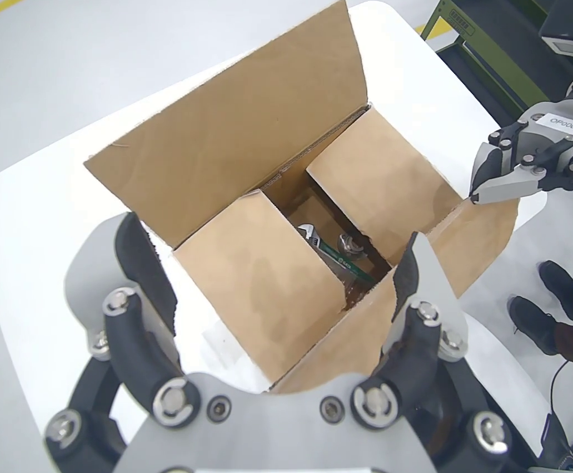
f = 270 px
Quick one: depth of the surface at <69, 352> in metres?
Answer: 0.400
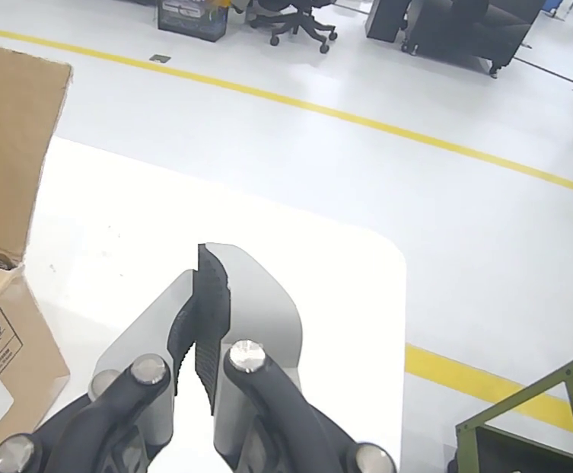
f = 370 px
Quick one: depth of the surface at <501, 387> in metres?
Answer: 1.154
